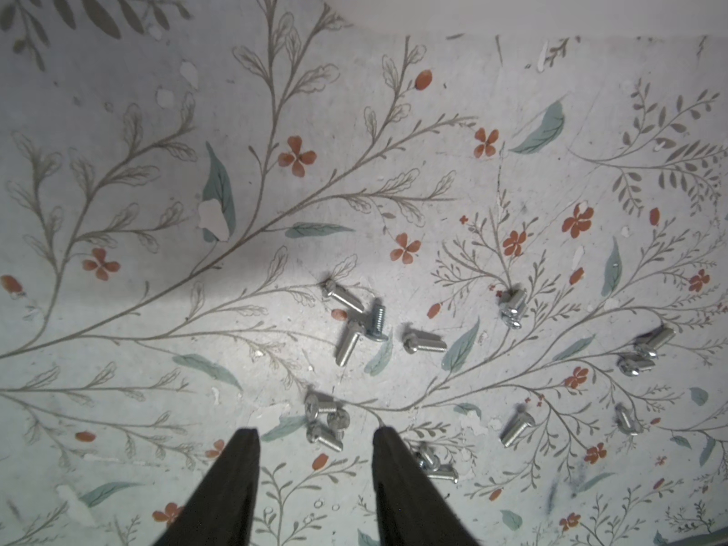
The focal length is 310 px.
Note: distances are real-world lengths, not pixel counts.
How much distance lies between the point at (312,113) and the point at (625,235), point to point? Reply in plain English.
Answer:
The straight-line distance between the point at (312,113) and the point at (625,235) is 0.171 m.
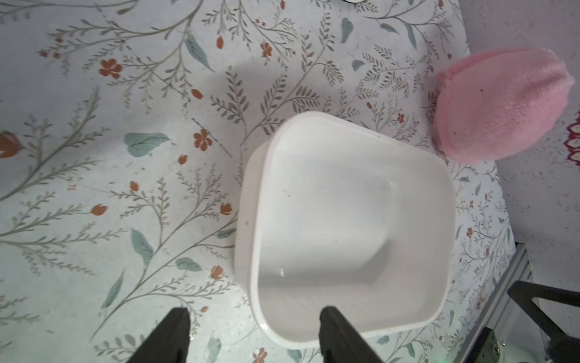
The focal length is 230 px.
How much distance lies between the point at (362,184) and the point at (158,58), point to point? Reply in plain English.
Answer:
The straight-line distance between the point at (362,184) and the point at (158,58) is 0.232 m.
